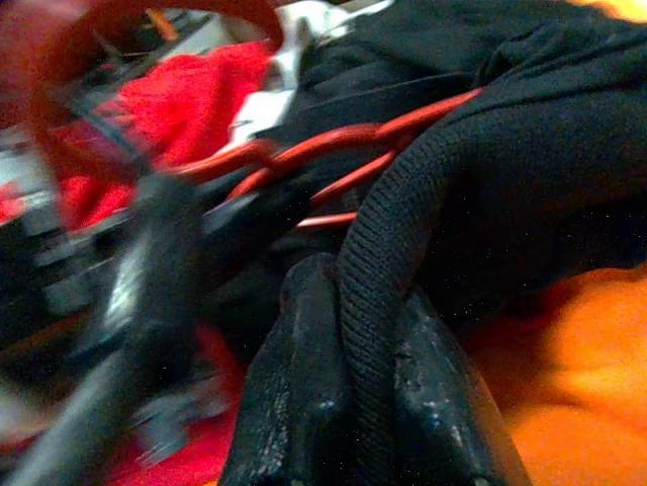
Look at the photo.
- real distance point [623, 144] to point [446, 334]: 5.3 cm
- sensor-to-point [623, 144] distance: 8.0 cm
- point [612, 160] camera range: 8.1 cm
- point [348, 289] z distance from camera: 6.7 cm
